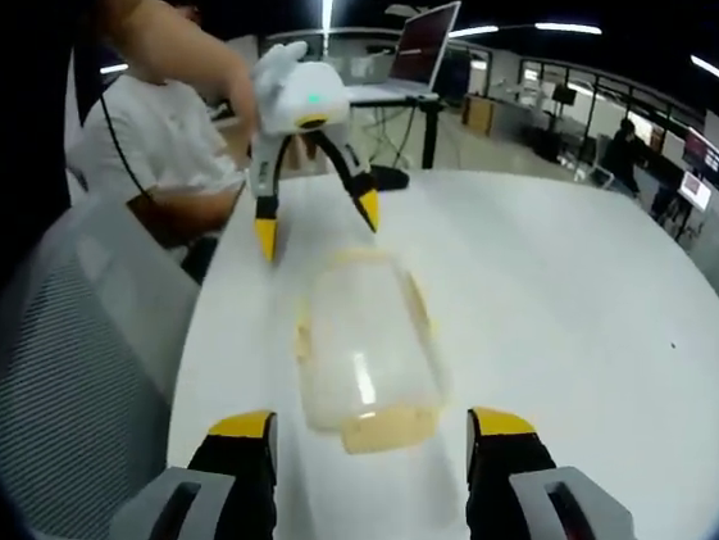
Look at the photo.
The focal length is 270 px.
**Would you say the container @ (x=365, y=353) sits under 0.5 meters away from the camera?**
Yes.

**Would you say the white shirt @ (x=160, y=136) sits under 0.3 meters away from the camera?**
No.

**Would you say the point at (x=337, y=284) sits under 0.4 meters away from the camera?**
Yes.

**Would you say the point at (x=424, y=343) sits under 0.4 meters away from the camera?**
Yes.

**Would you say the point at (x=304, y=350) sits under 0.14 meters away from the camera?**
No.

**Would you say the point at (x=438, y=313) sits under 0.1 meters away from the camera?**
No.

**distance camera the point at (x=503, y=249)
A rough figure will do.**
0.32 meters.

**Distance of the point at (x=265, y=89) from the lens? A rough figure will do.**
0.17 meters.

